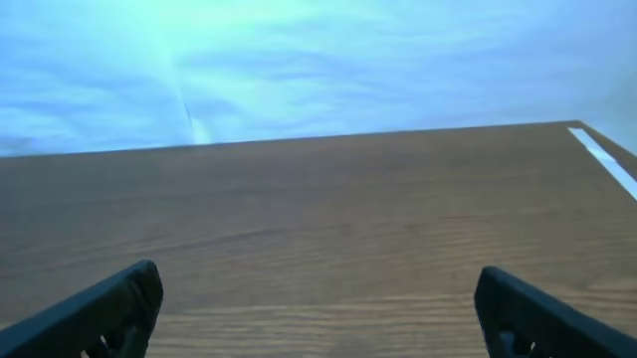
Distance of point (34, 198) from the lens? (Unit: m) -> about 0.555 metres
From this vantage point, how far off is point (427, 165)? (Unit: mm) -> about 578 millimetres
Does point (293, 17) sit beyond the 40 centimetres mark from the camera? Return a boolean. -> true
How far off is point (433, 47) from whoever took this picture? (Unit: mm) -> about 583 millimetres
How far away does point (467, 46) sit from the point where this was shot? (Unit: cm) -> about 58.5 centimetres
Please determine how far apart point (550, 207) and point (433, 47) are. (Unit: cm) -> about 32.9 centimetres
